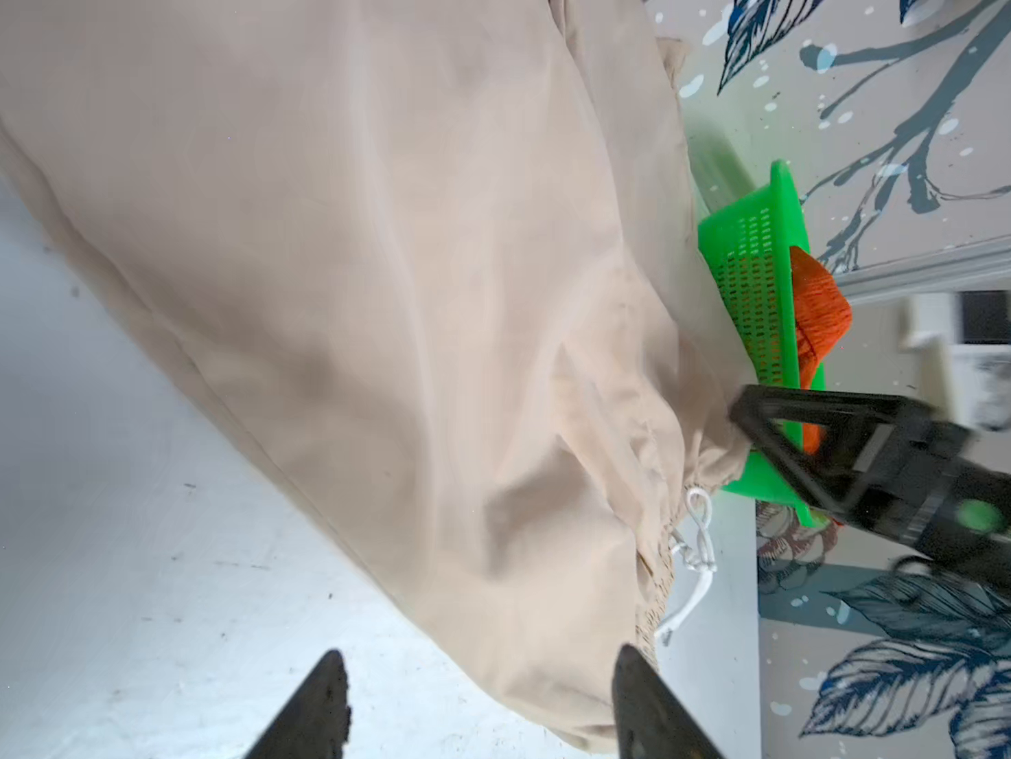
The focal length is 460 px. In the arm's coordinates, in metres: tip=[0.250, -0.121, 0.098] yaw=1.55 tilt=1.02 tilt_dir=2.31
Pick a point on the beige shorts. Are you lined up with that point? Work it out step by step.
Beige shorts: at (356, 321)
Spot straight below the gripper: (265, 601)
Error right in the image ≈ 0.013 m
Error up in the image ≈ 0.086 m
Image right, in the arm's axes = (cos(yaw), sin(yaw)) = (cos(1.55), sin(1.55)) = (0.021, 1.000)
Image up, in the arm's axes = (-sin(yaw), cos(yaw)) = (-1.000, 0.021)
Move = error right * image right + error up * image up = 0.013 * (0.021, 1.000) + 0.086 * (-1.000, 0.021) = (-0.086, 0.015) m
Goal = tip + move = (0.250, -0.121) + (-0.086, 0.015) = (0.164, -0.106) m
Distance to move = sqrt((-0.086)^2 + 0.015^2) = 0.087 m
Lined up (within 0.02 m)? 0.087 >= 0.02, so no
